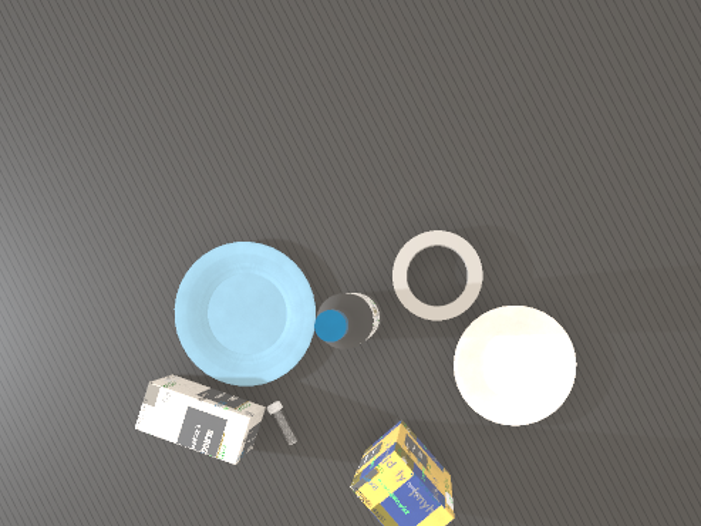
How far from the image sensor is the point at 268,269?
840mm

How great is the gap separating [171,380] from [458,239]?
1.322 feet

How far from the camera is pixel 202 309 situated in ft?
2.792

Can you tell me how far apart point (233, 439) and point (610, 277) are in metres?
0.501

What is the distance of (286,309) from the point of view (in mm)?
840

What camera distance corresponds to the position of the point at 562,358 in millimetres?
785

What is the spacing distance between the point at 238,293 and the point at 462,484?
379 mm

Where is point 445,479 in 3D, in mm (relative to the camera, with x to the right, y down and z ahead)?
(115, 262, 762)

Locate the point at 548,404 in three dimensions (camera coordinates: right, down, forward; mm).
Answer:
(244, 175, 783)

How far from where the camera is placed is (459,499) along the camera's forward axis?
805mm

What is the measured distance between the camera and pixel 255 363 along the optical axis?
0.837m

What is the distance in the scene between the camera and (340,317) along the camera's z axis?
60.2 centimetres

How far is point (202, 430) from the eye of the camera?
77.6 cm

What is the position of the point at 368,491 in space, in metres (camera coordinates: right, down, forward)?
(0.019, 0.238, 0.661)

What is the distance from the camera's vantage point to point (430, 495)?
0.653 m
